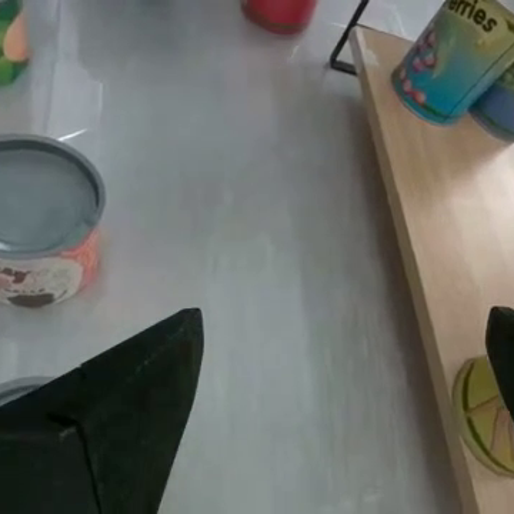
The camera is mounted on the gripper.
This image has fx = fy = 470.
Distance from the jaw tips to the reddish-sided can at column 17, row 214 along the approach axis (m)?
Close to 0.10 metres.
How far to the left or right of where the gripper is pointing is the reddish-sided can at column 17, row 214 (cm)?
It's 14 centimetres to the left.
